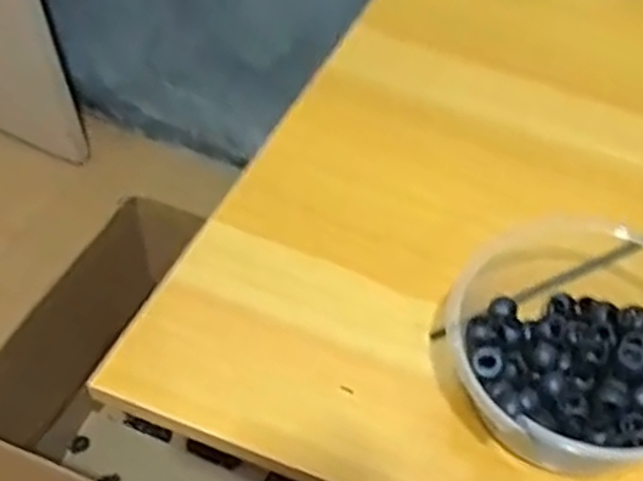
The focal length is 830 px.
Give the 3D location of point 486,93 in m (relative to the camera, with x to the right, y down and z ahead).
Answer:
(0.111, -0.096, 0.566)

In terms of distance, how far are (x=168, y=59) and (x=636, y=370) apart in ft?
2.96

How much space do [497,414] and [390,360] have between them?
9.0 centimetres

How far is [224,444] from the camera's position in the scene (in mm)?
431

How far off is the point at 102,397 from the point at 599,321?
10.33 inches

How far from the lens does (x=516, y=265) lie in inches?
18.73

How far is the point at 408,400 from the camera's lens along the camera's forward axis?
43.3 centimetres

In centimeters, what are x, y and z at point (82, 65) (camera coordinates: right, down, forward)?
(-34.7, -24.9, 133.3)

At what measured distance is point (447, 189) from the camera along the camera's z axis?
0.53 metres

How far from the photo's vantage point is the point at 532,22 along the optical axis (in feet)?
2.00

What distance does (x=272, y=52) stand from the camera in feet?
3.52

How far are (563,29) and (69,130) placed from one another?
2.563 ft

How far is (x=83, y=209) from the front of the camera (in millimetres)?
1270

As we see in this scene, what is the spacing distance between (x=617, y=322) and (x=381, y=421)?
0.446ft

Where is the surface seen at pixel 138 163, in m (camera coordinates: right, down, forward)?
(-0.268, -0.107, 1.314)

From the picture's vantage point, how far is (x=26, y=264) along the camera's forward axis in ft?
4.06

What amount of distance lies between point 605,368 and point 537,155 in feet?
0.61

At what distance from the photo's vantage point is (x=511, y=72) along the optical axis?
22.89 inches
